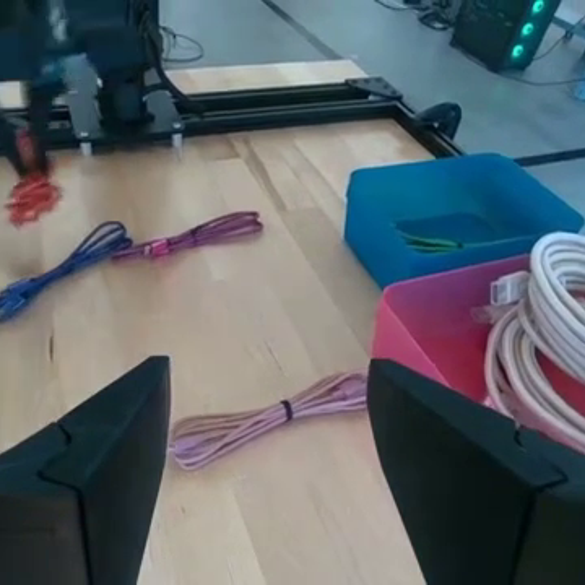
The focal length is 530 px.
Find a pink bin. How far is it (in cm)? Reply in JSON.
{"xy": [434, 332], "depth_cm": 43.0}
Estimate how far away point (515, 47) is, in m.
3.04
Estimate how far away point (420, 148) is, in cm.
66.9
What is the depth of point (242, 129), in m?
0.67
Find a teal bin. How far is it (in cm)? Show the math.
Pixel: (446, 213)
Edge pixels: (345, 234), (545, 187)
Size in the image = sqrt((545 - 345)^2 + (234 - 187)^2) = 205 px
True size ≈ 20.1 cm
Distance from the camera = focal length * true size / size in the image = 530 * 20.1 / 205 = 52.0 cm
